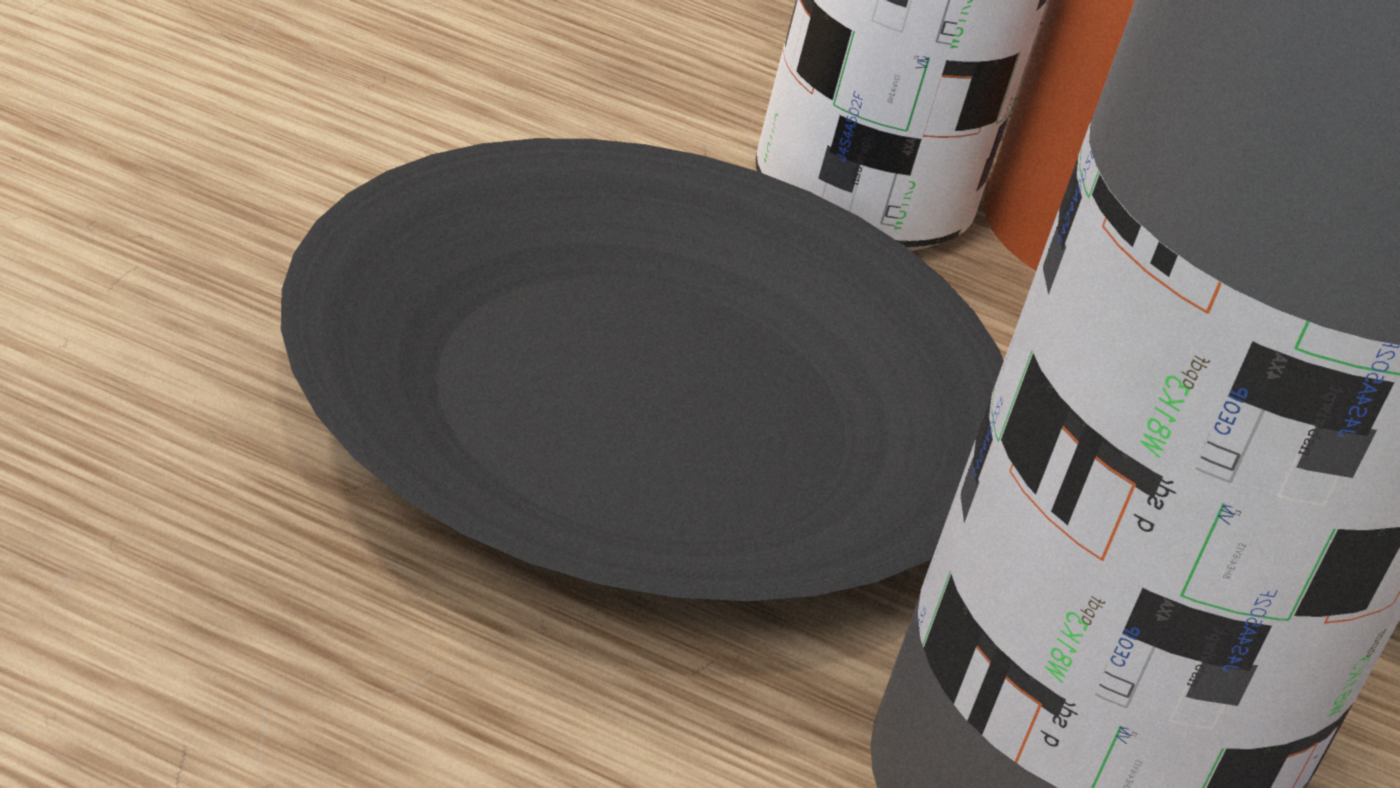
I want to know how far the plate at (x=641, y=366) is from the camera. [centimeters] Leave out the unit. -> 55.5
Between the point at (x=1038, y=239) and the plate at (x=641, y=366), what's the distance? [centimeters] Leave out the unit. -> 14.5
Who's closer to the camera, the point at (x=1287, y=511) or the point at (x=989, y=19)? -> point at (x=1287, y=511)
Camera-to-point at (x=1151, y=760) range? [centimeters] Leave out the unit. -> 40.4
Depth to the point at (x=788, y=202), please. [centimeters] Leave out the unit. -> 60.0
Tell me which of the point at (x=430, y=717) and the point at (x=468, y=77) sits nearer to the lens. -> point at (x=430, y=717)
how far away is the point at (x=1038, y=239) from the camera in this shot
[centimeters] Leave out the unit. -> 63.4
